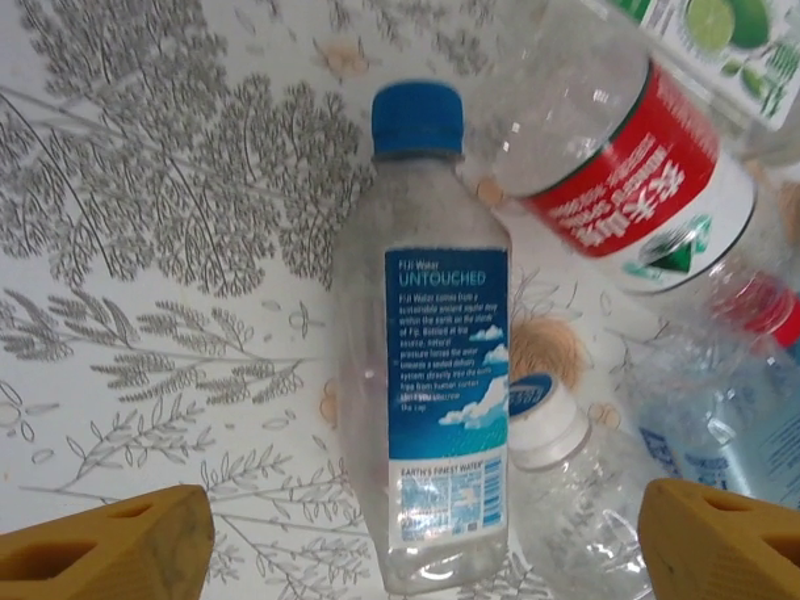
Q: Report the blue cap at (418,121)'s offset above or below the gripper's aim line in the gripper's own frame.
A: The gripper should go 6 centimetres up.
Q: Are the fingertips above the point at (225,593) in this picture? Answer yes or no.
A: Yes.
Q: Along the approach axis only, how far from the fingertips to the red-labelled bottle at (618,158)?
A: 9 centimetres from the fingertips.
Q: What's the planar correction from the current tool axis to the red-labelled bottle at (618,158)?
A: Go 6 centimetres right and 5 centimetres up.
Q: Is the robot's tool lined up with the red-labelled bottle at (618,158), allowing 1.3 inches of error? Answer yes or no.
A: no
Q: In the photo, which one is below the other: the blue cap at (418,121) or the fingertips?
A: The fingertips appear below the blue cap at (418,121) in the photo.
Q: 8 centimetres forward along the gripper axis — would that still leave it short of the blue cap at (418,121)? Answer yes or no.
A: yes
